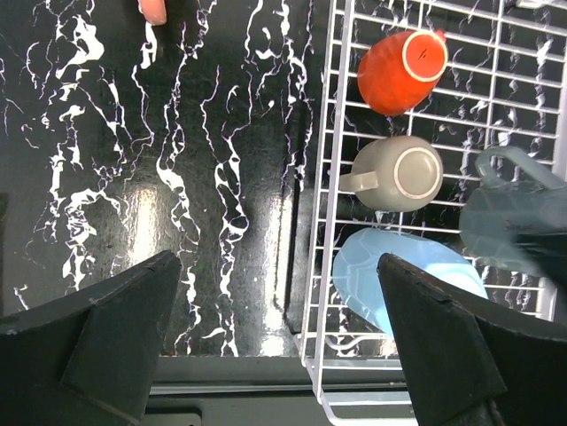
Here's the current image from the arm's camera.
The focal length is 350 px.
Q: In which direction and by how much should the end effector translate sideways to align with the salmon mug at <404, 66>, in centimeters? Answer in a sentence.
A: The TCP must translate sideways to align with the salmon mug at <404, 66>, by 9.0 centimeters right.
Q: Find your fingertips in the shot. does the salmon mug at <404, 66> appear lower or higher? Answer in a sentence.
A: The salmon mug at <404, 66> is higher in the shot.
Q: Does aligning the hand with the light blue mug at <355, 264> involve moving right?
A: Yes.
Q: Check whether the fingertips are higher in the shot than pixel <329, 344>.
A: Yes.
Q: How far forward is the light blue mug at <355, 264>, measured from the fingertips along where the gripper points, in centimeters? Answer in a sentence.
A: Along the tool axis, the light blue mug at <355, 264> sits beyond the tool tip by 7.4 centimeters.
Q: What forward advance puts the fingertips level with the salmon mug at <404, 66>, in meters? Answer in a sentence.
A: Ignoring sideways offset, the salmon mug at <404, 66> is ahead of the fingertips along the gripper's pointing direction by 0.171 meters.
